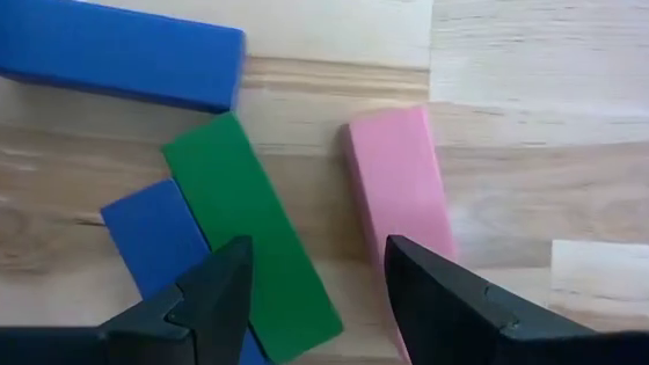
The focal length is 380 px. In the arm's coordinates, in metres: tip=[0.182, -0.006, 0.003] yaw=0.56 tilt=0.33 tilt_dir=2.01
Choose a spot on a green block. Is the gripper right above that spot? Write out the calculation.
Green block: pixel (274, 255)
Going straight down, the gripper lands at: (315, 243)
Offset right in the picture ≈ -0.014 m
Offset up in the picture ≈ 0.000 m
Picture right, in the arm's axes = (cos(yaw), sin(yaw)) = (cos(0.56), sin(0.56)) = (0.847, 0.531)
Picture up, in the arm's axes = (-sin(yaw), cos(yaw)) = (-0.531, 0.847)
Move = offset right × picture right + offset up × picture up = -0.014 × (0.847, 0.531) + 0.000 × (-0.531, 0.847) = (-0.012, -0.007) m
New position = tip + move = (0.182, -0.006) + (-0.012, -0.007) = (0.170, -0.013) m
Length of the move = √((-0.012)² + (-0.007)²) = 0.014 m
Lined up (within 0.02 m)? 0.014 < 0.02, so yes
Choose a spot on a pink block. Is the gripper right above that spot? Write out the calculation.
Pink block: pixel (400, 197)
Going straight down, the gripper lands at: (315, 243)
Offset right in the picture ≈ 0.024 m
Offset up in the picture ≈ 0.016 m
Picture right, in the arm's axes = (cos(yaw), sin(yaw)) = (cos(0.56), sin(0.56)) = (0.847, 0.531)
Picture up, in the arm's axes = (-sin(yaw), cos(yaw)) = (-0.531, 0.847)
Move = offset right × picture right + offset up × picture up = 0.024 × (0.847, 0.531) + 0.016 × (-0.531, 0.847) = (0.012, 0.026) m
New position = tip + move = (0.182, -0.006) + (0.012, 0.026) = (0.194, 0.020) m
Length of the move = √(0.012² + 0.026²) = 0.029 m
Lined up (within 0.02 m)? 0.029 ≥ 0.02, so no
